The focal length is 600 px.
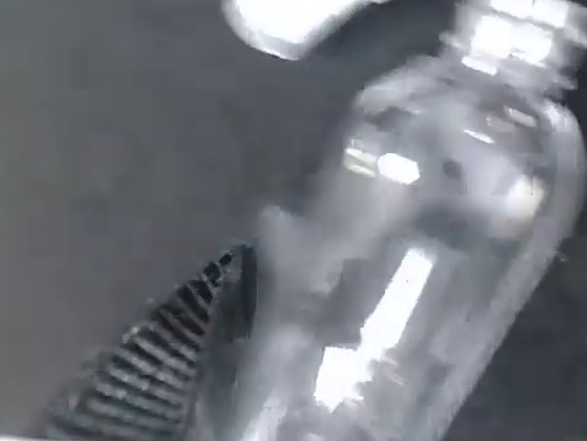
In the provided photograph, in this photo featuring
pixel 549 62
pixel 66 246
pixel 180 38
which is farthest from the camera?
pixel 66 246

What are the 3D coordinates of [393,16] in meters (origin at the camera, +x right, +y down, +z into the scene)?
(0.021, -0.043, 0.125)

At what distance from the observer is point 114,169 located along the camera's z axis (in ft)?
0.611

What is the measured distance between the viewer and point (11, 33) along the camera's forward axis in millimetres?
199

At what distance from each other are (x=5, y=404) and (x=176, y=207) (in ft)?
0.490

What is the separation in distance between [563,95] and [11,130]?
0.181m

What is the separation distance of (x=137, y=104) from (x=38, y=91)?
0.046 m

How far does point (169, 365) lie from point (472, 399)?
0.241ft

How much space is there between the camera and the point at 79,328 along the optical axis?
0.716 ft

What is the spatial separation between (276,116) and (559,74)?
0.218 ft

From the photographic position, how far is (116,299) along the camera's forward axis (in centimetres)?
20.2

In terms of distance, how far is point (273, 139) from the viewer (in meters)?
0.149

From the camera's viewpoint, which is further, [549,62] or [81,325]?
[81,325]

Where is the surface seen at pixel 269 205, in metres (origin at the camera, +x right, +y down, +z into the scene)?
(-0.006, -0.004, 0.155)

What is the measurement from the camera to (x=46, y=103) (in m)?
0.197

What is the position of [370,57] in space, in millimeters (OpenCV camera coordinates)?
(17, -36, 130)

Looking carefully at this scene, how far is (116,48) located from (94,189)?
0.154 ft

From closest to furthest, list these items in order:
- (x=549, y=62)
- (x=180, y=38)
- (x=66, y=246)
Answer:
(x=549, y=62)
(x=180, y=38)
(x=66, y=246)

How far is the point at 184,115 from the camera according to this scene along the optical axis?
16.4 centimetres

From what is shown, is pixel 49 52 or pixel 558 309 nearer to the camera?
pixel 558 309

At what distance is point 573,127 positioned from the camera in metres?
0.108

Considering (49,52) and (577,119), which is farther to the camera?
(49,52)

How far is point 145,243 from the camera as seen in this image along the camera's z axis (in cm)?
18.6
